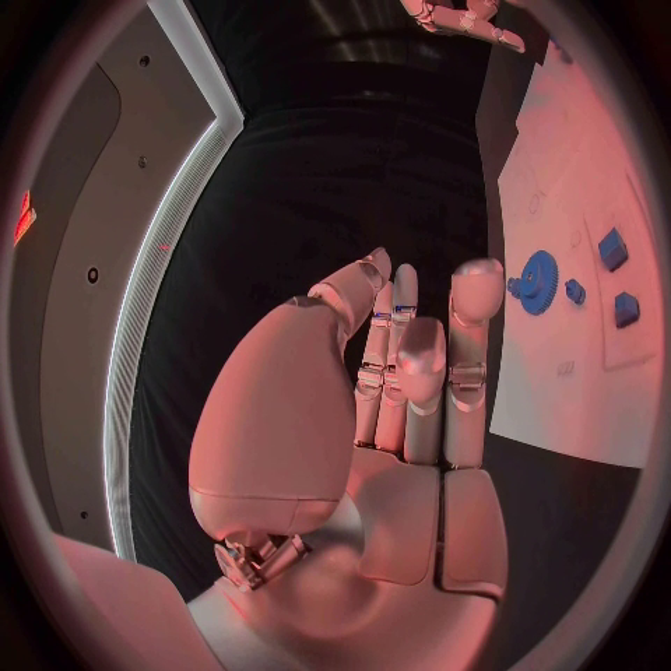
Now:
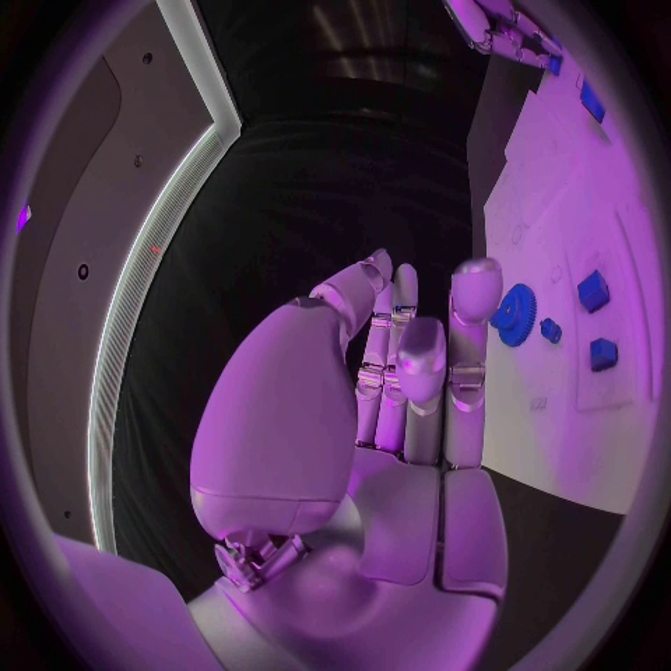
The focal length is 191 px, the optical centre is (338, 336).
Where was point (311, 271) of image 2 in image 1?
[321, 259]
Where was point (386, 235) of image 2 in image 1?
[396, 219]
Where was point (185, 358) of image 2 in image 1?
[198, 351]
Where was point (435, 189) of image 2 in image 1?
[445, 168]
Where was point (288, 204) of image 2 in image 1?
[296, 192]
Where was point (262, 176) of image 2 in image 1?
[268, 167]
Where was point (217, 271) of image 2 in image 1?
[227, 263]
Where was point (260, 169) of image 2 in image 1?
[266, 160]
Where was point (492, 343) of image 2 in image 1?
[515, 313]
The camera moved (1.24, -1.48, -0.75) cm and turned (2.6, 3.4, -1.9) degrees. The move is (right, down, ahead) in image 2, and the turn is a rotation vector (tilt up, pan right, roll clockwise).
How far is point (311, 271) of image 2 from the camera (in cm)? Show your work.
In image 1: (321, 259)
Lens distortion: too large to triangulate
Depth ≈ 69.4 cm
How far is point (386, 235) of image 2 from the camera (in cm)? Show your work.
In image 1: (396, 219)
Lens distortion: too large to triangulate
Depth ≈ 67.2 cm
